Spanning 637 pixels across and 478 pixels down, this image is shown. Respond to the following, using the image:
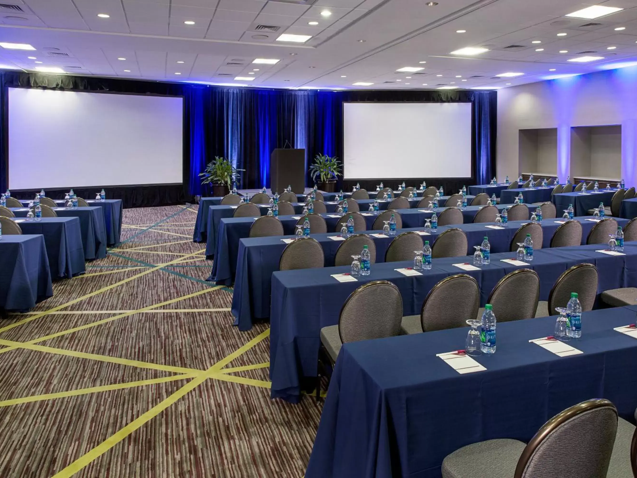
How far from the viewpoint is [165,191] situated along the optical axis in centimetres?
1740

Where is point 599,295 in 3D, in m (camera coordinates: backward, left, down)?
(-4.57, -2.37, 0.48)

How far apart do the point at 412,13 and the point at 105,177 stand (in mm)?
11132

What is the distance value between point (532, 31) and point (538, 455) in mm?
9170

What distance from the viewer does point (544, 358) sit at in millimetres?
2441

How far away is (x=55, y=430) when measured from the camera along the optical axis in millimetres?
3567

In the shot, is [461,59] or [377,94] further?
[377,94]

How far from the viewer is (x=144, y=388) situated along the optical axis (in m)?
4.18

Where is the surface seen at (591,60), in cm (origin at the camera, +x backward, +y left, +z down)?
(-1259, -634, -415)

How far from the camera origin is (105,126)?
15948 mm

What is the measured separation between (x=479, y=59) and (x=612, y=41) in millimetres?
2839

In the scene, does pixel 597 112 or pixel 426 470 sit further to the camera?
pixel 597 112

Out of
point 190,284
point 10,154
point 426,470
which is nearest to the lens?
point 426,470

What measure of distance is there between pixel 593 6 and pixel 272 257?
19.3 feet

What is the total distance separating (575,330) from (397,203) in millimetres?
7401

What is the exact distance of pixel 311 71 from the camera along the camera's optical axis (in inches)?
567

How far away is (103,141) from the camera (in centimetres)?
1595

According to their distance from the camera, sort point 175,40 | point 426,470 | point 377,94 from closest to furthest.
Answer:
point 426,470, point 175,40, point 377,94

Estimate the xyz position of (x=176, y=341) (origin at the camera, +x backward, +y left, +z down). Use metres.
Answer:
(-5.21, 1.34, 0.97)

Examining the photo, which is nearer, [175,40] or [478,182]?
[175,40]

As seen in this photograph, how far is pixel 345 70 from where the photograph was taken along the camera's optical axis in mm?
14181

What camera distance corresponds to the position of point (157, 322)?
5.81 metres

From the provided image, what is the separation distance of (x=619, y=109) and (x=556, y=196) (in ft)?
14.2
